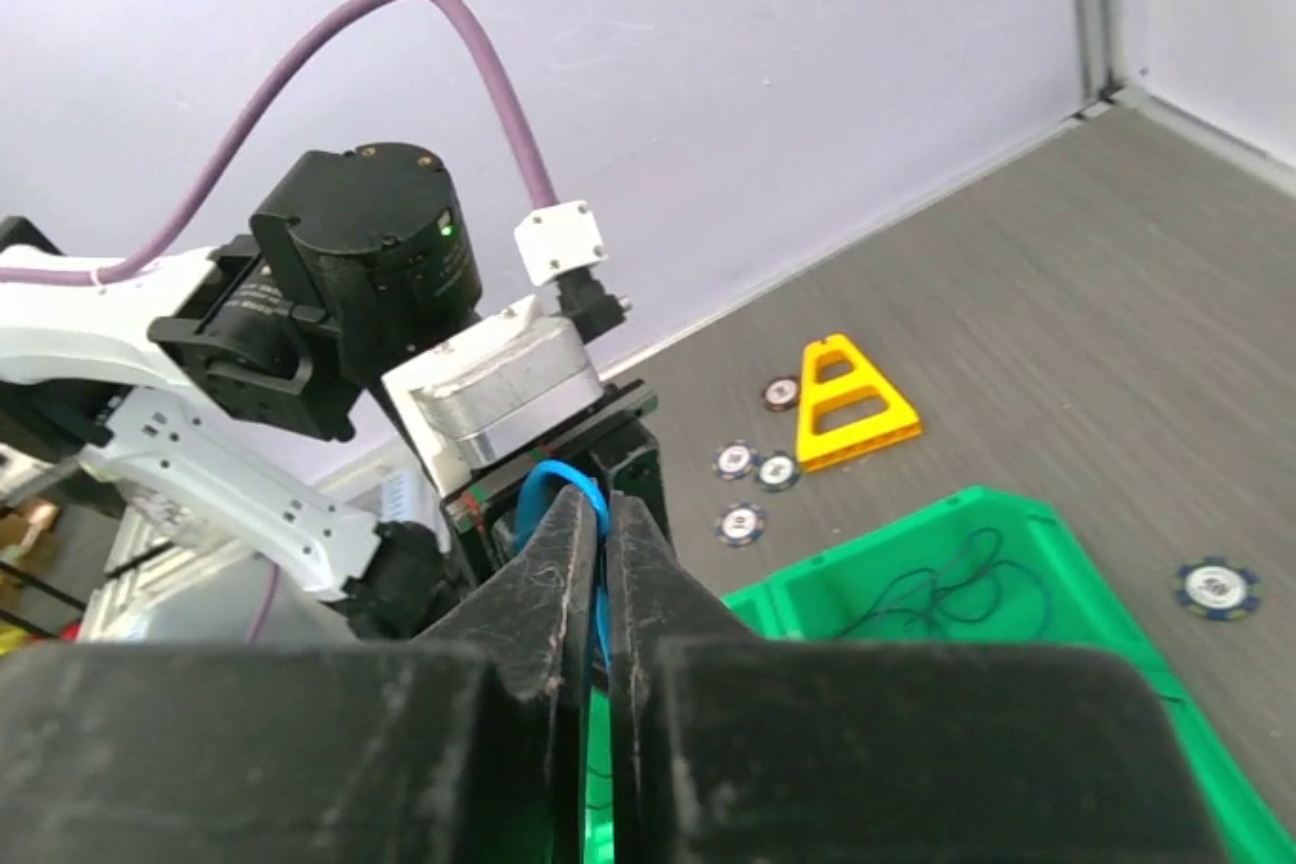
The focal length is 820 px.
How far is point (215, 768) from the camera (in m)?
0.031
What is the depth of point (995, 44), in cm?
77.4
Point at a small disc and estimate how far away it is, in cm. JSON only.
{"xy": [739, 527], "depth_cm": 65.3}
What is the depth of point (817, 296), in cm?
78.2
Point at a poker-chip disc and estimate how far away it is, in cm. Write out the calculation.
Position in the image: (1219, 588)
Opposite edges: (1218, 558), (1218, 620)
Size in the image = 620 - 558 = 62 px
True size ≈ 3.7 cm
Depth = focal length · true size / size in the image = 820 · 3.7 / 62 = 48.9 cm
